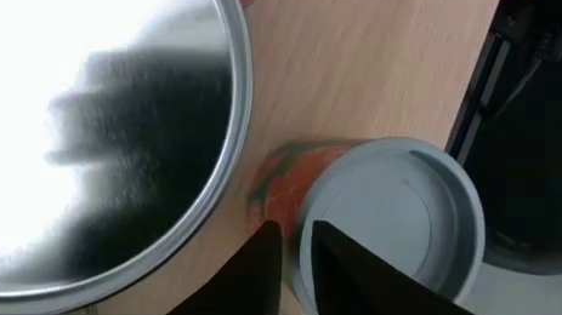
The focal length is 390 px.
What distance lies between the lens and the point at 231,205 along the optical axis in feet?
0.519

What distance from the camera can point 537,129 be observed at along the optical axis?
0.373 meters

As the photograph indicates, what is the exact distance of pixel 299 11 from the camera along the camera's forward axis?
0.160m

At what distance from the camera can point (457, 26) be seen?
184 millimetres

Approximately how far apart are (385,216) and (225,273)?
7.1 cm

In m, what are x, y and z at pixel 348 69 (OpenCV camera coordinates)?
(0.028, -0.037, 0.169)

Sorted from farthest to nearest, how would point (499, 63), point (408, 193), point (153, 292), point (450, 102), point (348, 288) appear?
point (499, 63) → point (450, 102) → point (153, 292) → point (408, 193) → point (348, 288)

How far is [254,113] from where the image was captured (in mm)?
157

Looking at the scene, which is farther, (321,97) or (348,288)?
(321,97)

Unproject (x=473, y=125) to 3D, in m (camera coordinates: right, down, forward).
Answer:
(0.118, -0.019, 0.248)

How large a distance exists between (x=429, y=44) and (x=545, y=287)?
1185 millimetres

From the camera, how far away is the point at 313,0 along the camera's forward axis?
6.38 inches

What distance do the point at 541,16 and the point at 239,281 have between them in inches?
9.33

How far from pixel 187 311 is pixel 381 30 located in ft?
0.492

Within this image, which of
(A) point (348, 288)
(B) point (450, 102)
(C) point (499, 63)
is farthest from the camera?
(C) point (499, 63)

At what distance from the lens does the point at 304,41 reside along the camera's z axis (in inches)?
6.37

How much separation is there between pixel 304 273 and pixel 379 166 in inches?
1.60

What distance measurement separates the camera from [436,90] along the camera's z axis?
7.19 inches

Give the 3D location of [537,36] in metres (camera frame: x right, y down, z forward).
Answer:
(0.140, -0.066, 0.224)

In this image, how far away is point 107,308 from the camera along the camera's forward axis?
0.485 feet

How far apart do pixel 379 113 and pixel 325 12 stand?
0.158 ft

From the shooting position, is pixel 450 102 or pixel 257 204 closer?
pixel 257 204

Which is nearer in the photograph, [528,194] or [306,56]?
[306,56]
